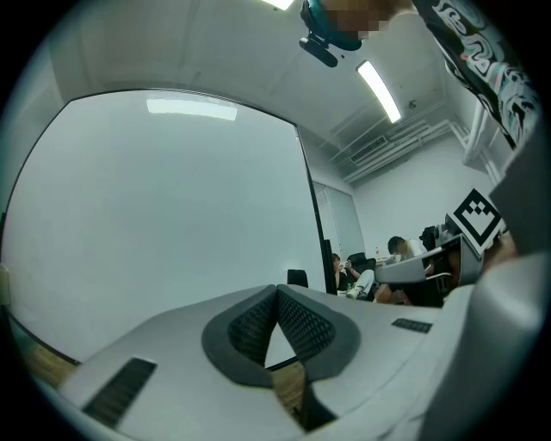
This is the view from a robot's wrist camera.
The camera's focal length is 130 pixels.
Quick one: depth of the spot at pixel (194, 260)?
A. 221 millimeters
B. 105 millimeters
A

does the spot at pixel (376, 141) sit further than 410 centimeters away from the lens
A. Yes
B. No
B

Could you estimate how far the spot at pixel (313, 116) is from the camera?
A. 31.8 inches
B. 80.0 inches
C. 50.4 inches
B

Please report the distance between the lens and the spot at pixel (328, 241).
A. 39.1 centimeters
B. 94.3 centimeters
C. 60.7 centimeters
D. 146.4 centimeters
A

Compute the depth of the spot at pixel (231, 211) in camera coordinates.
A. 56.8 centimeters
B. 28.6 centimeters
B

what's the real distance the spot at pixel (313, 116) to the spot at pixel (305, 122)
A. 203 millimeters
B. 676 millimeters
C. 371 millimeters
A

